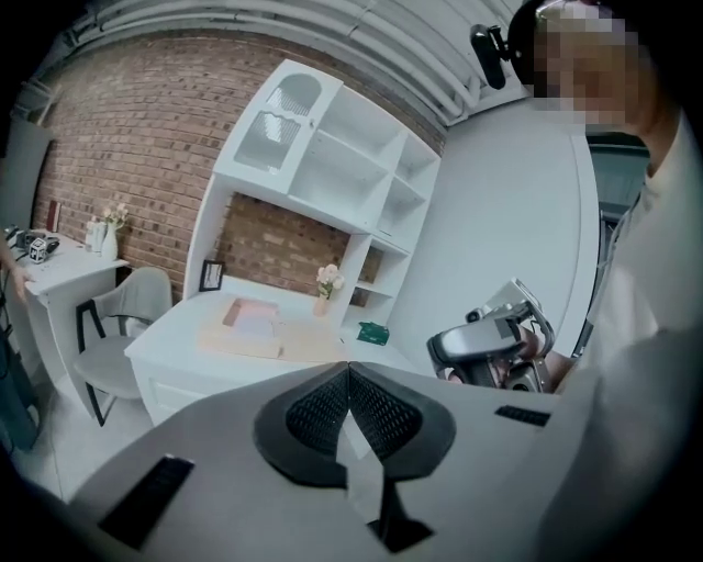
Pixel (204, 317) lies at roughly 48cm from the camera.
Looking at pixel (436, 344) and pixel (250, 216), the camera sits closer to pixel (436, 344).
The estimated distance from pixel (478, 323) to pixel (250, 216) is 101cm.
